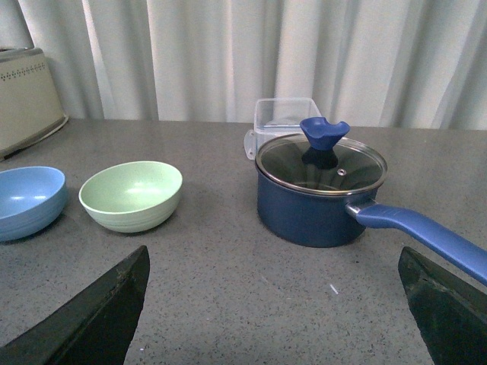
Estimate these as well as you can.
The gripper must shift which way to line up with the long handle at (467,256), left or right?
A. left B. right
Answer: B
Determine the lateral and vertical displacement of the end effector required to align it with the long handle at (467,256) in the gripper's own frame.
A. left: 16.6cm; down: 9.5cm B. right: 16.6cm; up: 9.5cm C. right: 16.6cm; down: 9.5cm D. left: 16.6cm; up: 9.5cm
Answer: C
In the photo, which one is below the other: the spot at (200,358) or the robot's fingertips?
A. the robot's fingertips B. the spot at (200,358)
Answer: B
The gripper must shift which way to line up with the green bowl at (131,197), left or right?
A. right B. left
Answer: B
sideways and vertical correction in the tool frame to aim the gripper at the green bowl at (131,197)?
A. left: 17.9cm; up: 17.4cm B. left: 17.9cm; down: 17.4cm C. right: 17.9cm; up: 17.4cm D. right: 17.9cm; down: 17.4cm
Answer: B
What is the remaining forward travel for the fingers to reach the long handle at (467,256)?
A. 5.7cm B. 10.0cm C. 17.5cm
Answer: B
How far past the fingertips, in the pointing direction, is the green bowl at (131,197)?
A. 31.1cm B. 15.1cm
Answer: A
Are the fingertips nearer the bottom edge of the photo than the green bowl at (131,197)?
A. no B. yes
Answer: B
